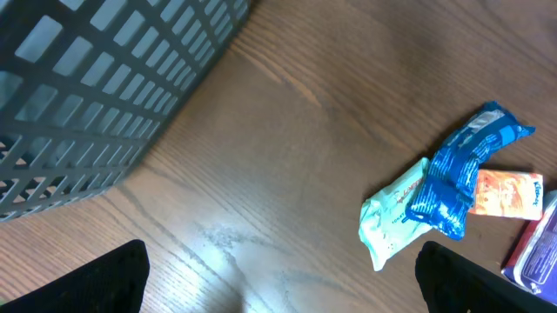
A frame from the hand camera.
As far as I can tell, the pale green packet is 326 mm from the camera.
To reach the pale green packet, the hand has to go right.
